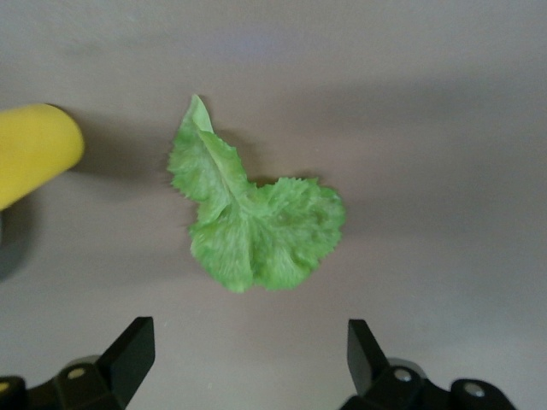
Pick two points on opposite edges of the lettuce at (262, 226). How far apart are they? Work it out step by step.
Actual size ~ 14.9 cm
Edge pixels: (168, 161), (318, 265)
Apparent size = sqrt((318 - 168)**2 + (265 - 161)**2) = 183 px
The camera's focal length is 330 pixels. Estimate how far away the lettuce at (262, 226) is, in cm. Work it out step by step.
Depth = focal length * actual size / apparent size = 330 * 14.9 / 183 = 26.9 cm
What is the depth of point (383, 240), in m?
0.282
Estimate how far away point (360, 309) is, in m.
0.315
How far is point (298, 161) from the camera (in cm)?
24.9
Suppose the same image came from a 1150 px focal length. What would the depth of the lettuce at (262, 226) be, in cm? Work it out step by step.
Depth = focal length * actual size / apparent size = 1150 * 14.9 / 183 = 93.6 cm
